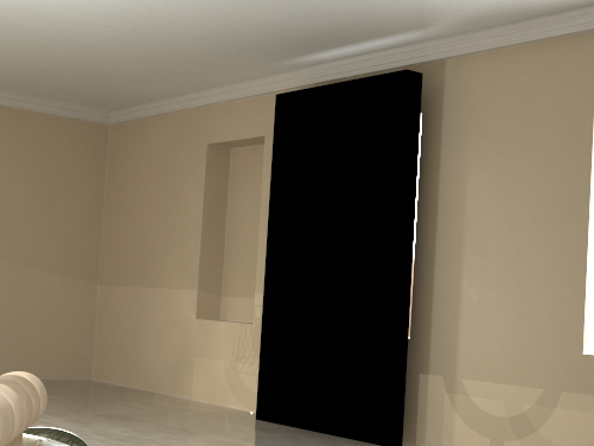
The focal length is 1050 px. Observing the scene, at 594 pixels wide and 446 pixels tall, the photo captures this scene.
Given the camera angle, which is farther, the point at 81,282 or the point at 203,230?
the point at 81,282

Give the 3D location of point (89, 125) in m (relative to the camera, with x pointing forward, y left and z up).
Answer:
(9.02, 1.80, 0.85)

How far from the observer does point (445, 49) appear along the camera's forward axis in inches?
244

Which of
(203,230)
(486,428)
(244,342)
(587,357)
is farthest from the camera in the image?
(203,230)

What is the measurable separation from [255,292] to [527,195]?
2.33 m

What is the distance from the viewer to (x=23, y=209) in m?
8.58

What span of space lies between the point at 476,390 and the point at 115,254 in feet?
13.1

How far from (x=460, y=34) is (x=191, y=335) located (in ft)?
10.3

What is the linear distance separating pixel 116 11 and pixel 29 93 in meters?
2.82

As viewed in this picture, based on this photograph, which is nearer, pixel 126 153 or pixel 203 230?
pixel 203 230

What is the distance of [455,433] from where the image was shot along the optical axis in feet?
19.4

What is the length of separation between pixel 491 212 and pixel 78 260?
4232 mm

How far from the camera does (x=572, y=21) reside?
5.57 meters

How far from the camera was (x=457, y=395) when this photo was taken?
594 cm

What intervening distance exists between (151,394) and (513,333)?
3.35 metres

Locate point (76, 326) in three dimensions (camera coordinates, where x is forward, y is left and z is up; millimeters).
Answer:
(8889, 1895, -893)

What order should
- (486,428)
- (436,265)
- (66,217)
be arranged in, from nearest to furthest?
(486,428) < (436,265) < (66,217)

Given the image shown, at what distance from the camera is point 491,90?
598 centimetres

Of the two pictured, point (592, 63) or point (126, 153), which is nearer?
point (592, 63)

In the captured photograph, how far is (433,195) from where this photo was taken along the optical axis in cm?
622

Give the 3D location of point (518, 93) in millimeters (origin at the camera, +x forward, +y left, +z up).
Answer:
(5835, -1188, 699)

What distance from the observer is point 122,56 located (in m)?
7.06

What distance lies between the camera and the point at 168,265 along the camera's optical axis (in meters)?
8.24
